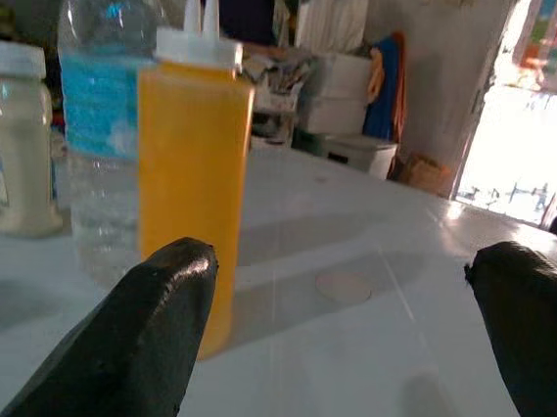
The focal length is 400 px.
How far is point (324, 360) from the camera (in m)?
0.229
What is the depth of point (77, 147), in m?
0.220
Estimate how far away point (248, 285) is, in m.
0.295
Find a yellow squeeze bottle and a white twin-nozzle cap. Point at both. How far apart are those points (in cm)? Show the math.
Yellow squeeze bottle: at (194, 102), depth ~ 15.8 cm
White twin-nozzle cap: at (199, 46), depth ~ 16.0 cm
Offset across the image ~ 2.3 cm
Depth offset = 16.0 - 15.8 = 0.2 cm
Straight-line distance = sqrt(offset across the image**2 + depth offset**2) = sqrt(2.3**2 + 0.2**2) = 2.3 cm
